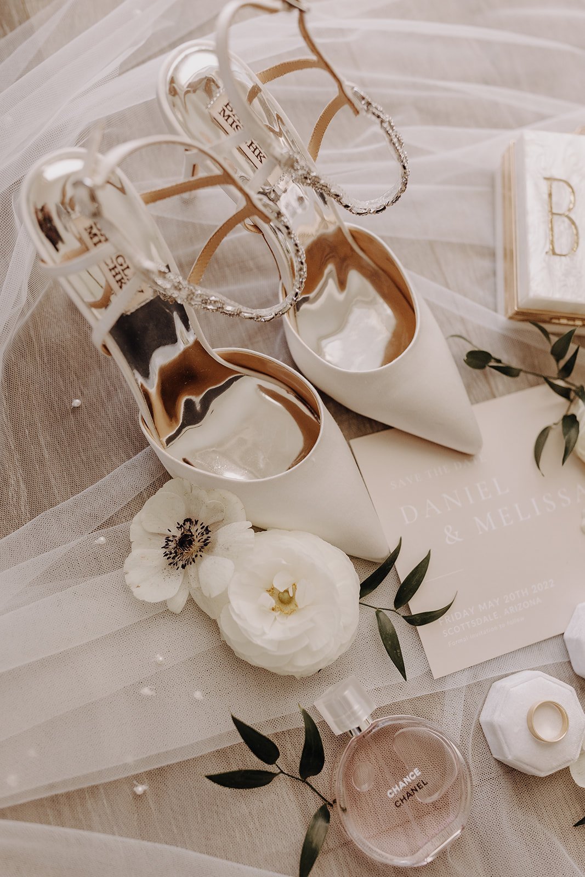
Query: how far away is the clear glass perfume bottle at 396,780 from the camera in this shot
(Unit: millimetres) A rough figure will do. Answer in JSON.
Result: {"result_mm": 410}
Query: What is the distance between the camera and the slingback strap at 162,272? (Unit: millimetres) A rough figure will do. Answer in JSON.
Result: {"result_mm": 368}
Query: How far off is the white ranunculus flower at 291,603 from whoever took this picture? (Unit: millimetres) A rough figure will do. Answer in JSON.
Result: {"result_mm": 405}
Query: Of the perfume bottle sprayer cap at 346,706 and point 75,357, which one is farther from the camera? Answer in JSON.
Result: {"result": "point 75,357"}
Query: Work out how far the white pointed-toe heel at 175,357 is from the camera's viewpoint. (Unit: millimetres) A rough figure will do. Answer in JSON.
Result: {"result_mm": 424}
